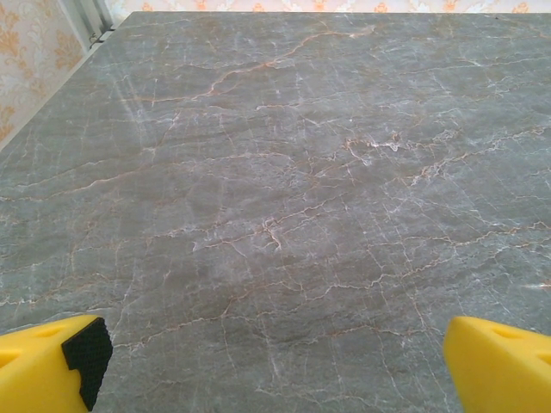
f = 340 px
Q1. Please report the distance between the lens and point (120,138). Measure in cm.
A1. Measured from the camera, point (120,138) is 26.3 cm away.

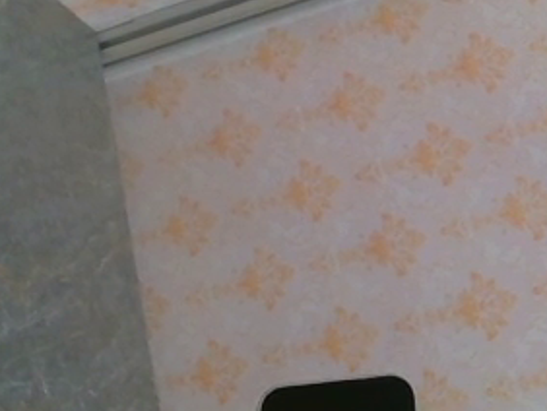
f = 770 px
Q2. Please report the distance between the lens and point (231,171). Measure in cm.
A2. Measured from the camera, point (231,171) is 74.0 cm away.

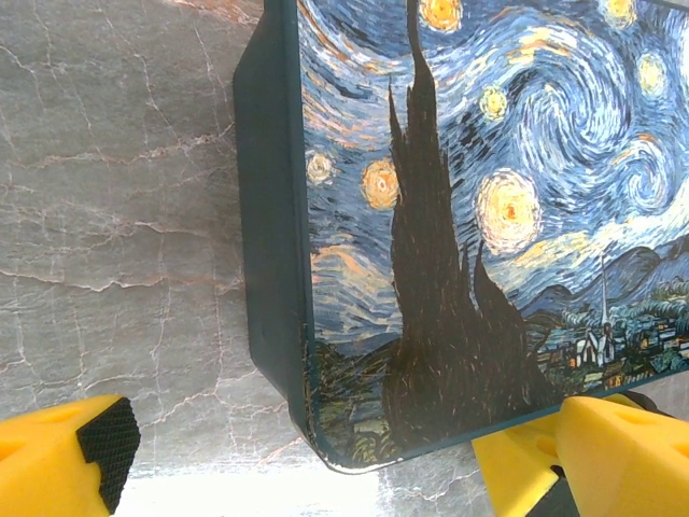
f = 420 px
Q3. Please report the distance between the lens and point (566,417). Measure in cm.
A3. Measured from the camera, point (566,417) is 9.0 cm away.

